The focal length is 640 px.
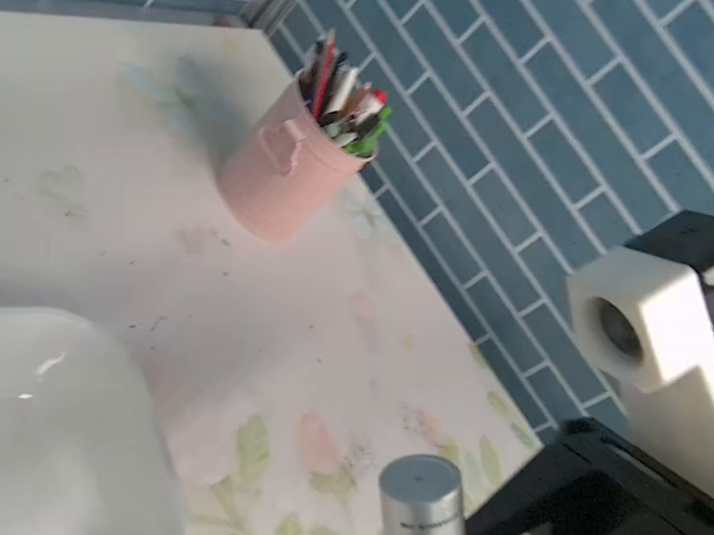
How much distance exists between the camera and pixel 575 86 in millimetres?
686

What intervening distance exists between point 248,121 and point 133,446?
384mm

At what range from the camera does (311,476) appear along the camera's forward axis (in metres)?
0.473

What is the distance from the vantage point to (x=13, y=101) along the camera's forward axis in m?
0.453

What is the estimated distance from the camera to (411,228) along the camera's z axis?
0.813m

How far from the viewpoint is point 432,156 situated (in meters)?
0.779

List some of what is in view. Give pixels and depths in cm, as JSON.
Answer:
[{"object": "box", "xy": [46, 406], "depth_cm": 36.1}]

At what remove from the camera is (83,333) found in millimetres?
341

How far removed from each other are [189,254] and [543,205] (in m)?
0.415

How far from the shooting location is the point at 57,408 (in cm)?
36.3

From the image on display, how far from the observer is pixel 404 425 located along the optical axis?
1.901 ft

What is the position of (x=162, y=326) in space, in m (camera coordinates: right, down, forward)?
(-0.136, 0.039, 0.448)

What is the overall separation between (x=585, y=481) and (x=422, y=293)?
51.6cm

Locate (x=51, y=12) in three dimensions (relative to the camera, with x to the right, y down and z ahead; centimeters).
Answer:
(-25.3, -19.6, 52.8)

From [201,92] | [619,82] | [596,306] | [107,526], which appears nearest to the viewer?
[596,306]

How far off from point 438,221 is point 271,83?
252mm

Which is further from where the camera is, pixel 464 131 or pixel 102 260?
pixel 464 131

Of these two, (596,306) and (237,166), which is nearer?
(596,306)
